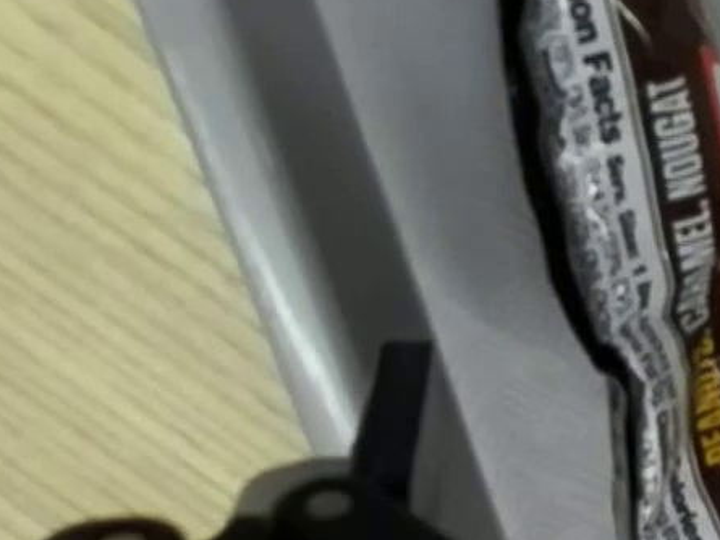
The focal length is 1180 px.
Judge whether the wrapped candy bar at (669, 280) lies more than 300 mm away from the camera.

no

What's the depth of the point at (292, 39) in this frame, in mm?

roughly 173 mm

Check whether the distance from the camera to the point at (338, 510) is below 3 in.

no

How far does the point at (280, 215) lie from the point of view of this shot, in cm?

roughly 17.1 cm

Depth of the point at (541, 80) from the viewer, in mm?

roughly 145 mm

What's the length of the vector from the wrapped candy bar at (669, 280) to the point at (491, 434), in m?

roughly 0.051 m

